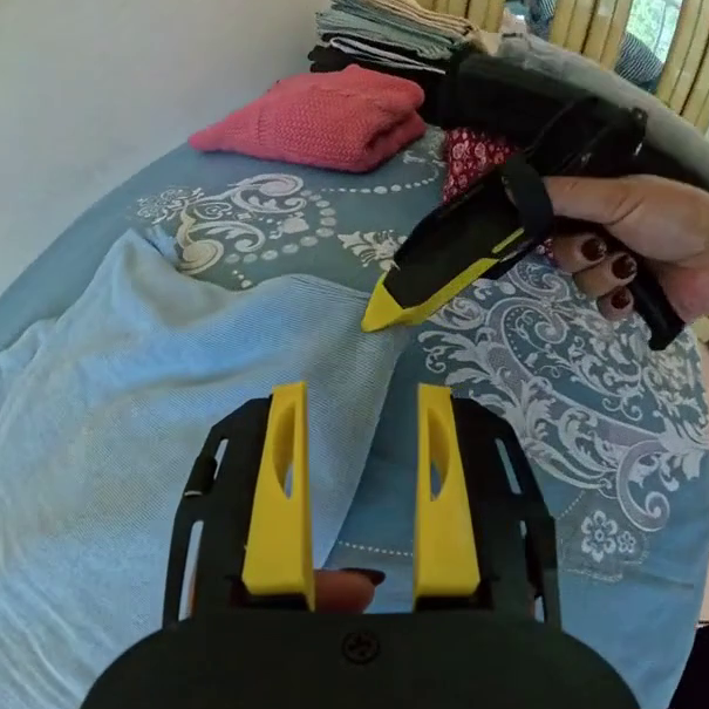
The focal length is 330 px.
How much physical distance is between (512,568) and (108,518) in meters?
0.262

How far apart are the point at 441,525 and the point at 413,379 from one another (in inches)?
8.64

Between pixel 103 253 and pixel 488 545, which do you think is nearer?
pixel 488 545

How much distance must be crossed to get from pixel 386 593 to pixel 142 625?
0.175 m

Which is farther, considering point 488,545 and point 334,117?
point 334,117

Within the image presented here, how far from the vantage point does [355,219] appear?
43.0cm

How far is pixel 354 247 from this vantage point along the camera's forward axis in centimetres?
39.3

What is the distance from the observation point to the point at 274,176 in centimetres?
51.2

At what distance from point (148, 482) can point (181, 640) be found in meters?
0.207

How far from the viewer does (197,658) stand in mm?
37

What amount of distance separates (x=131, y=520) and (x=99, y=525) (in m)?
0.032

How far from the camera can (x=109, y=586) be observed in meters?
0.157

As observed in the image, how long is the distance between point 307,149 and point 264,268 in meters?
0.267

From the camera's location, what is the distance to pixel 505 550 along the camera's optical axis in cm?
6.2

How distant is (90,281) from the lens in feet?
1.155

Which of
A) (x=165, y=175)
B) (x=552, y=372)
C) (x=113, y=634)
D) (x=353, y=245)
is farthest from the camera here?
(x=165, y=175)

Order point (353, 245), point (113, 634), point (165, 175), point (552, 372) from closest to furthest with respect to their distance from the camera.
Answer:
point (113, 634) → point (552, 372) → point (353, 245) → point (165, 175)

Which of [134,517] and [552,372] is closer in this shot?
[134,517]

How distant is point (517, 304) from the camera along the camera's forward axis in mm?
347

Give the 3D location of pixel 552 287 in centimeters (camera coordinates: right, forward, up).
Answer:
(24.6, 36.8, 9.0)

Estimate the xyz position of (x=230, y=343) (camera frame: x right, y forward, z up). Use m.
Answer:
(-0.093, 0.239, 0.009)

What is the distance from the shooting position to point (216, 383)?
23.6cm

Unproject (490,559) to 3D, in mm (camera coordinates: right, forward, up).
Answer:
(31, 60, -45)
